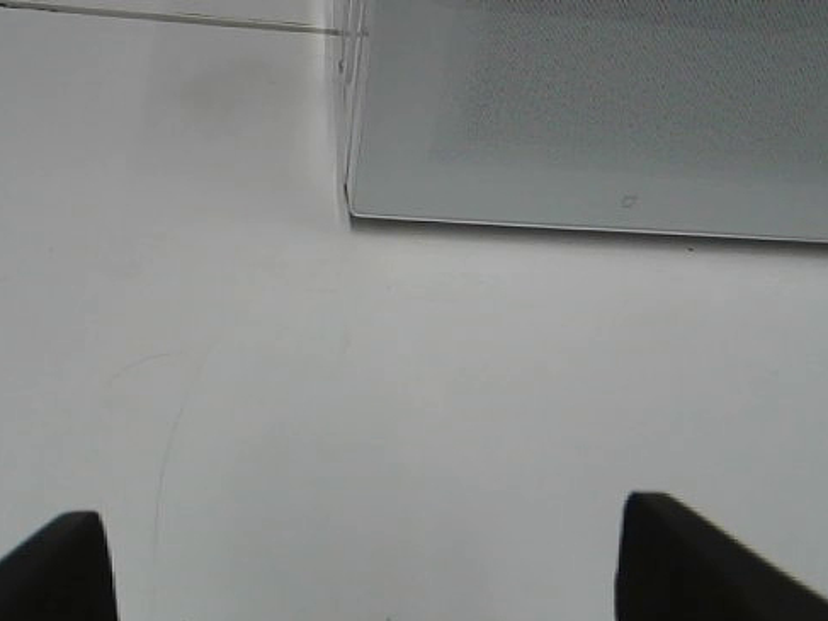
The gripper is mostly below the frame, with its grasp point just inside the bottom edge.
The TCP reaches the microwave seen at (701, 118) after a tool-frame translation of 7.3 inches to the right, 1.5 inches up and 14.7 inches forward.
